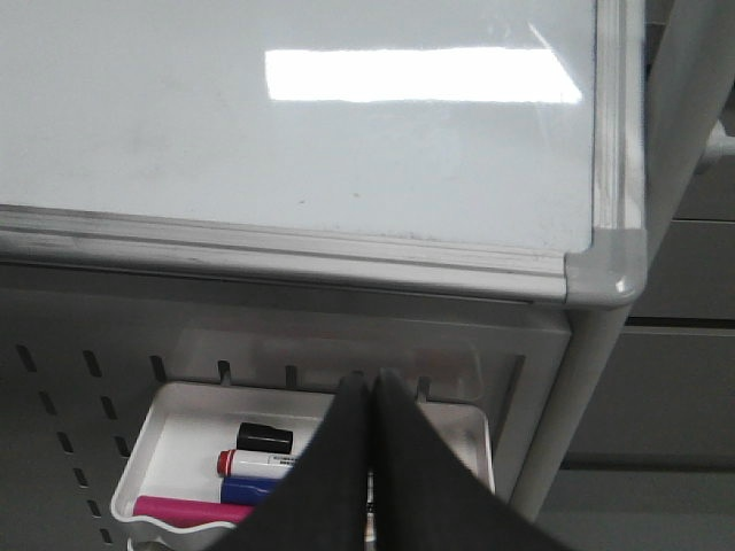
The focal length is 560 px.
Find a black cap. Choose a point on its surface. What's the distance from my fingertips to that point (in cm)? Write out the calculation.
Where the fingertips would meet: pixel (375, 416), depth ~ 11.7 cm
Black cap: pixel (265, 436), depth ~ 33.5 cm
Forward = object depth - fingertip depth = 33.5 - 11.7 = 21.8 cm
Right of the fingertips ~ -6.4 cm
Down from the fingertips ~ 7.1 cm
Total distance = sqrt(forward**2 + right**2 + down**2) = sqrt(21.8**2 + (-6.4)**2 + 7.1**2) = 23.8 cm
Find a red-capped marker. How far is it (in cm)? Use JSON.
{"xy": [255, 463], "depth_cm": 32.3}
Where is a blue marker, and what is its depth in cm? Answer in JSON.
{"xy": [247, 490], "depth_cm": 30.9}
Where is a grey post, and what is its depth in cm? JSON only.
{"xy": [574, 414], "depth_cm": 32.2}
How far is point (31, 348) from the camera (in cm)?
33.0
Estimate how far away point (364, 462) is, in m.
0.082
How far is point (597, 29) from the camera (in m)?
0.242
